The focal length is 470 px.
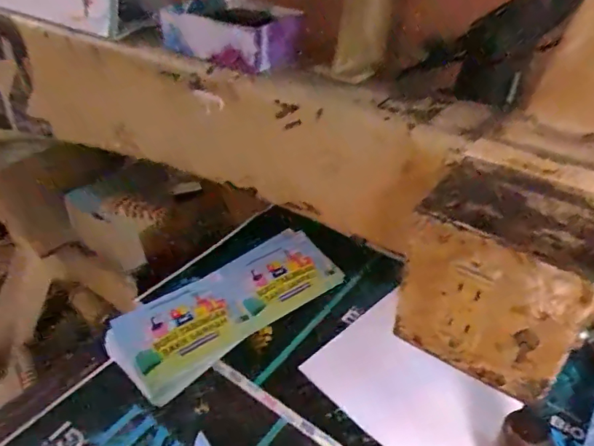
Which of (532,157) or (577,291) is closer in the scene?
(577,291)

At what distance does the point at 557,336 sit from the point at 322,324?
0.360 meters

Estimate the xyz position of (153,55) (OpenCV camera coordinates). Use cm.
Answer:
(-17.3, -20.3, 57.5)

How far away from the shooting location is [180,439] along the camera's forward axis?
0.513 meters

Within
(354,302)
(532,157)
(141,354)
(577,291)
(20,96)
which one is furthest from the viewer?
(20,96)

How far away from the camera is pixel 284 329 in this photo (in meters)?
0.636

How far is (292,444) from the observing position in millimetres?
505

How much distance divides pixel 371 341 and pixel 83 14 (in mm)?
542

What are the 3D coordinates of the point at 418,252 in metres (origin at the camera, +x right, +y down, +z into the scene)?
(0.088, 0.021, 0.343)

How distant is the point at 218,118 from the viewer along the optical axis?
576mm

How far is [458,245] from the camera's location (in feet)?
1.046

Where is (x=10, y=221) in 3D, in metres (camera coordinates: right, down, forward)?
(-0.705, -0.004, 1.169)

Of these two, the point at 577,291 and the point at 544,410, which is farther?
the point at 544,410

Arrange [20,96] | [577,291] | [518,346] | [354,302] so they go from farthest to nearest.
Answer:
[20,96] → [354,302] → [518,346] → [577,291]

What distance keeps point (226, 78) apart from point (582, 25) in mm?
322

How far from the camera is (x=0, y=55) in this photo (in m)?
0.784

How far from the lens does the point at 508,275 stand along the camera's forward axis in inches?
12.04

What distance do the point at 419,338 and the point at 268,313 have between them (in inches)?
11.84

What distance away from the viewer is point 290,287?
2.227 feet

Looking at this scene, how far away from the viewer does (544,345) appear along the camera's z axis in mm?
316

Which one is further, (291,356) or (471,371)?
(291,356)

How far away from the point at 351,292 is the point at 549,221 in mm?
379

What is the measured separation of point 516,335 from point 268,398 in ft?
1.035
